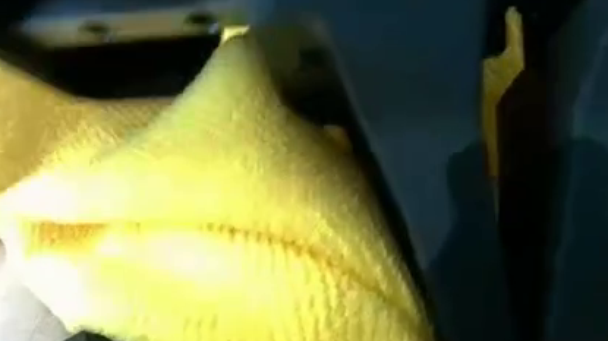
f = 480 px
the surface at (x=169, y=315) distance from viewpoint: 71 mm
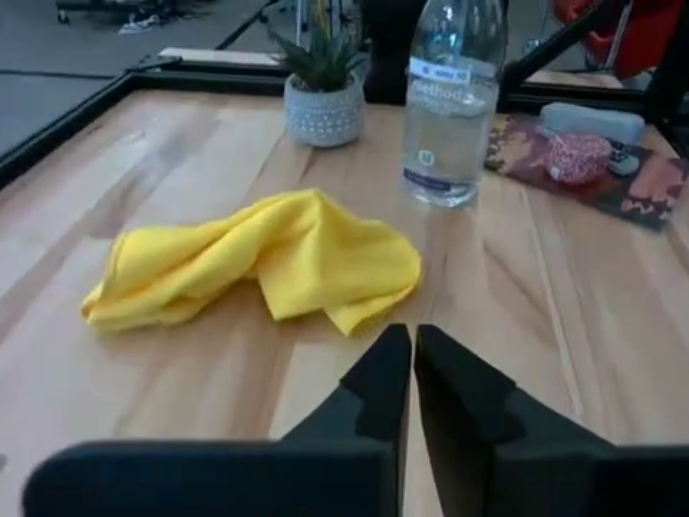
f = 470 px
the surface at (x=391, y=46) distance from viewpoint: 591 mm
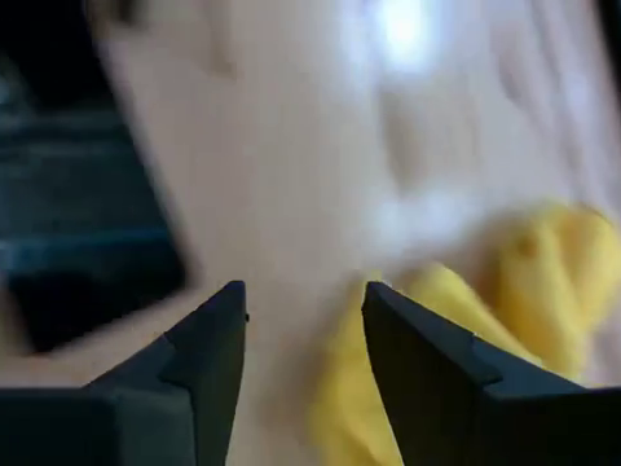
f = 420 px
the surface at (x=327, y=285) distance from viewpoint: 226 mm
